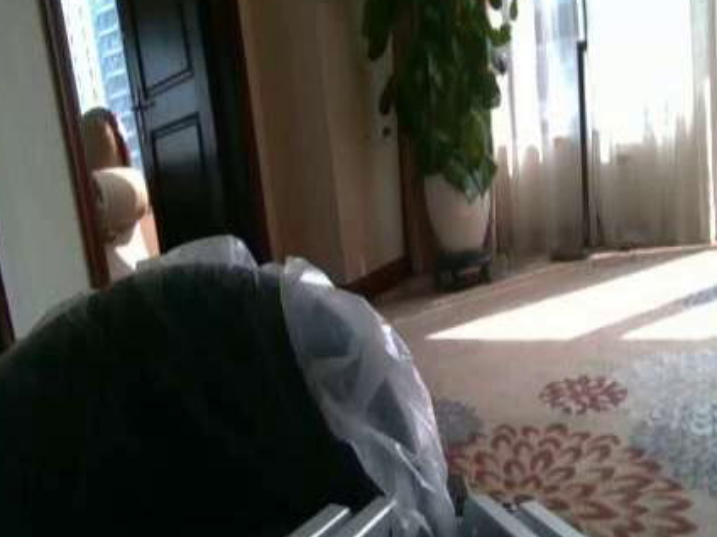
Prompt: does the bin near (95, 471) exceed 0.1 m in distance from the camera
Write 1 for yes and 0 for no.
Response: 1

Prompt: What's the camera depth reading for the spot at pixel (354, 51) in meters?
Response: About 2.78 m

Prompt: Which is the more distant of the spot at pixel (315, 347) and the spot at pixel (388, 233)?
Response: The spot at pixel (388, 233)

